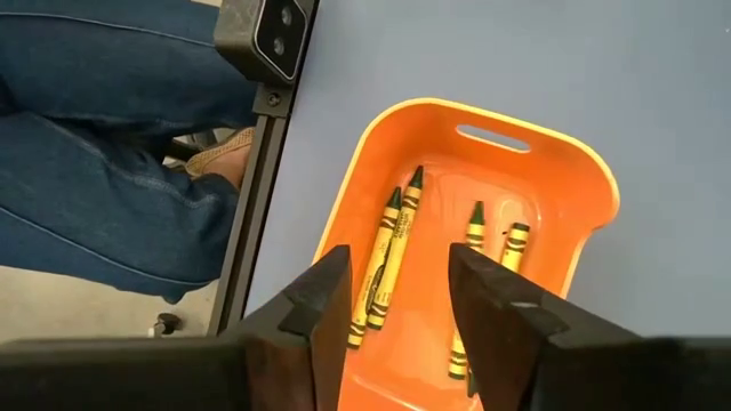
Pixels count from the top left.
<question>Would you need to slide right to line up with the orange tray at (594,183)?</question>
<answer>yes</answer>
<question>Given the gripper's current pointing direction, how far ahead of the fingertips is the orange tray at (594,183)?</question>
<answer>I'd say 1.7 inches.</answer>
